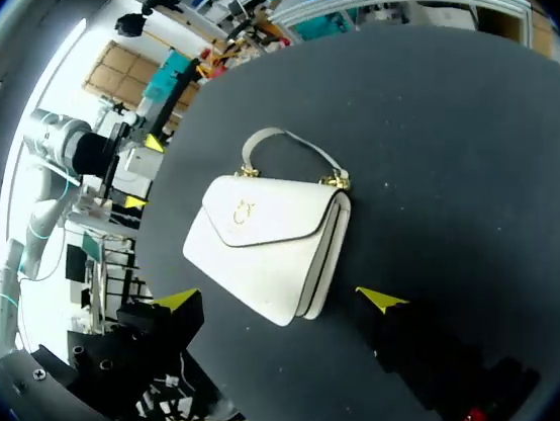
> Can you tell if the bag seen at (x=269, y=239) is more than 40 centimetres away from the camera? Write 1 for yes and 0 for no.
0
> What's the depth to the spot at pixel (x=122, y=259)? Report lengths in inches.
Its depth is about 80.2 inches.
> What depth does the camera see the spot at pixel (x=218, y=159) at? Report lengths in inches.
It's roughly 16.3 inches from the lens.
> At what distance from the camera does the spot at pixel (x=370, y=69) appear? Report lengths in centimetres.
I'd estimate 24.7 centimetres.
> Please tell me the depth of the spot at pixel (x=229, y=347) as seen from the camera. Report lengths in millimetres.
Depth: 263 millimetres.
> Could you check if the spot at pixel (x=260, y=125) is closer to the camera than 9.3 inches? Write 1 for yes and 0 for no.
0
